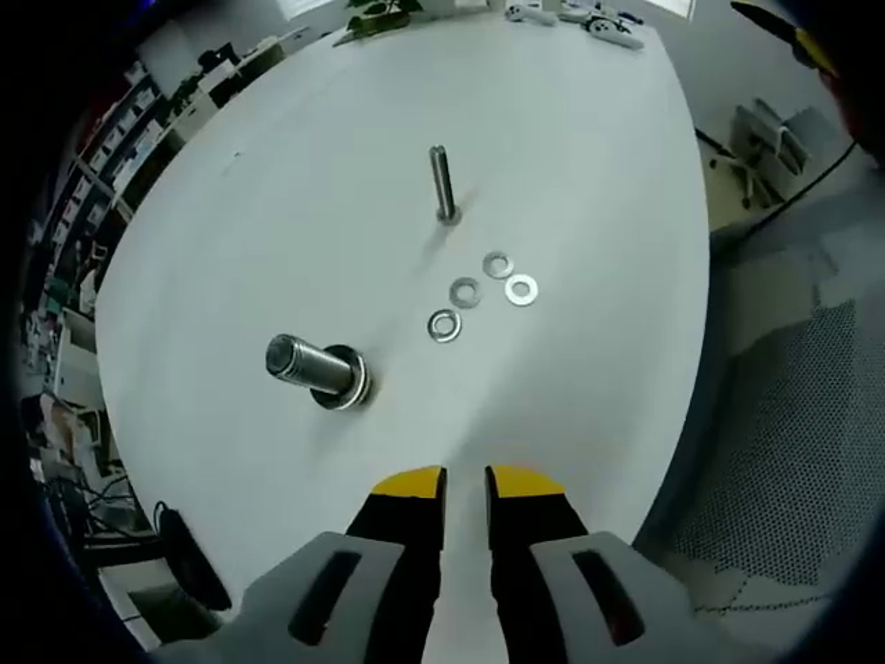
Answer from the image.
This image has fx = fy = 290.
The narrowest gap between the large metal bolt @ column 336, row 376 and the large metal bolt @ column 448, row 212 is 10.4 centimetres.
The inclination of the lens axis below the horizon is 71°.
